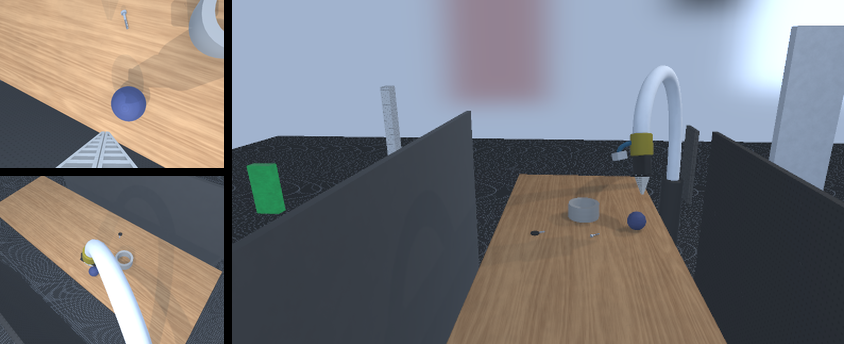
Which of these two is further from the camera: point x=170, y=61, the ball at x=128, y=103?
Point x=170, y=61
Which of these two is further from the camera: point x=64, y=0, point x=161, y=43?
Point x=64, y=0
Which of these two is further from the camera: point x=124, y=119, point x=155, y=110?
Point x=155, y=110
Tell me how far into the scene the bolt at x=124, y=14 sits, measured from the camera.
Approx. 201 mm
I'd like to know the distance between the ball at x=128, y=103 and the bolt at x=124, y=14.
Approx. 150 mm
Depth estimate for point x=215, y=87, please.
Approx. 173 mm
